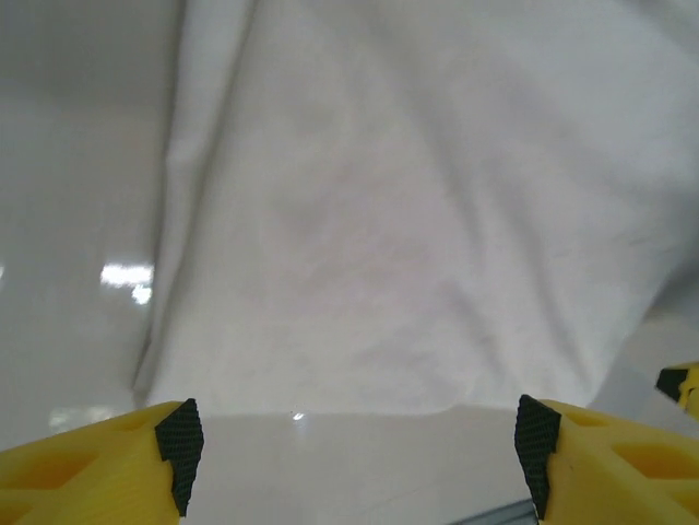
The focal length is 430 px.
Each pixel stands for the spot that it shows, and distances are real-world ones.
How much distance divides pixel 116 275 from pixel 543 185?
0.19m

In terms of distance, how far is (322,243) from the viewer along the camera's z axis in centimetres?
17.6

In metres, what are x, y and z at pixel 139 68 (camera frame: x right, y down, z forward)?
(-0.060, -0.055, 0.121)

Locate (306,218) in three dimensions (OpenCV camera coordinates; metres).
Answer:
(-0.017, -0.017, 0.166)

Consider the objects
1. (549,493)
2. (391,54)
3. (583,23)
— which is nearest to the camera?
(549,493)

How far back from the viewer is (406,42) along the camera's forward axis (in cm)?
14.5

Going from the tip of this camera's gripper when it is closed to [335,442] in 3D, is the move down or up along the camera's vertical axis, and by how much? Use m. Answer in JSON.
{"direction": "down", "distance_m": 0.072}

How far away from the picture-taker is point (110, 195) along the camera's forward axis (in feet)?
0.44

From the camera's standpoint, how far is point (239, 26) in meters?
0.12

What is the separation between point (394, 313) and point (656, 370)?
0.31 m

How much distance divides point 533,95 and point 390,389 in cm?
16.7

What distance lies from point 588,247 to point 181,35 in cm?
23.1

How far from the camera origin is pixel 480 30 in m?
0.15

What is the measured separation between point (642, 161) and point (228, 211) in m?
0.21

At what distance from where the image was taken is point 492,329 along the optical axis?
25.3 centimetres

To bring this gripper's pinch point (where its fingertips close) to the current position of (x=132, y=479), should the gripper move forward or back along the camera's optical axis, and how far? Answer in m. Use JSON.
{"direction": "back", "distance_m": 0.025}

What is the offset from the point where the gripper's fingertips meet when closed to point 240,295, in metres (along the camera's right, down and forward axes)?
(-0.046, -0.021, 0.080)

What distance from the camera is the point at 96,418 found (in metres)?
0.18

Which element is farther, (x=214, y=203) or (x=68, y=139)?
(x=214, y=203)

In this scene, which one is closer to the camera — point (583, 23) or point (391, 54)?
point (391, 54)

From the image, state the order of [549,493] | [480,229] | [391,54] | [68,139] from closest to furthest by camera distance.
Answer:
[549,493] → [68,139] → [391,54] → [480,229]

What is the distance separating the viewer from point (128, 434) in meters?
0.07

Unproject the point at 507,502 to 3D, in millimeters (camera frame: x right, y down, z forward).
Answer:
(155, 237, 419)

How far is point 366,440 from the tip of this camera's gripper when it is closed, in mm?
187

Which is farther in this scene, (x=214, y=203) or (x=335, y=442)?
(x=335, y=442)

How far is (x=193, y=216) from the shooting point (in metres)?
0.15

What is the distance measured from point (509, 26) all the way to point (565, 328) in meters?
0.20
